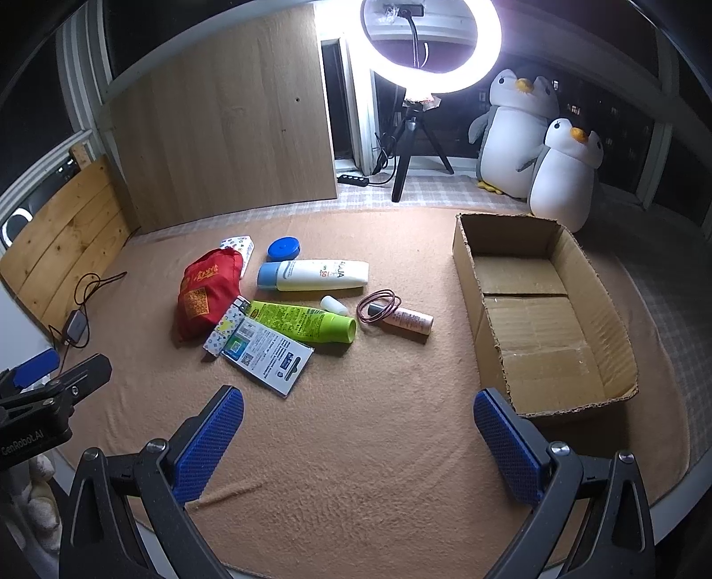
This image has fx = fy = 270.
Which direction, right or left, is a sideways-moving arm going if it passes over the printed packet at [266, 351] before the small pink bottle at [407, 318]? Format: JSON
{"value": "right"}
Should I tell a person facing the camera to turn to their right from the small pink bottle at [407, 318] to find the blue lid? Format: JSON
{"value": "yes"}
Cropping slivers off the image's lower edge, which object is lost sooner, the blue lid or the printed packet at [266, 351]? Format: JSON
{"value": "the printed packet"}
